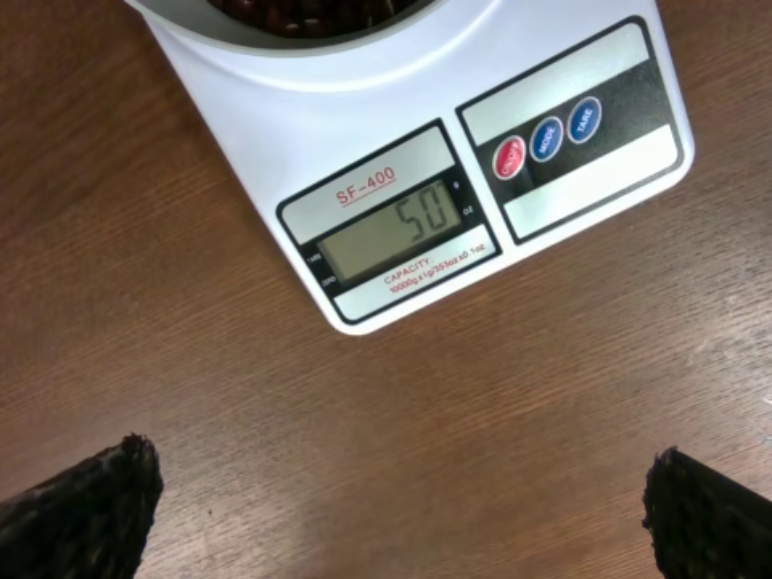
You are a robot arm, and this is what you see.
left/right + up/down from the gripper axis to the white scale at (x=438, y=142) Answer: Go 0.9 centimetres to the right and 3.8 centimetres up.
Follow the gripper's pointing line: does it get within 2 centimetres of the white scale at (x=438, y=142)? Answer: no
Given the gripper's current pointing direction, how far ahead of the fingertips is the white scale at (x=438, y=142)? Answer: 11.8 centimetres or so.
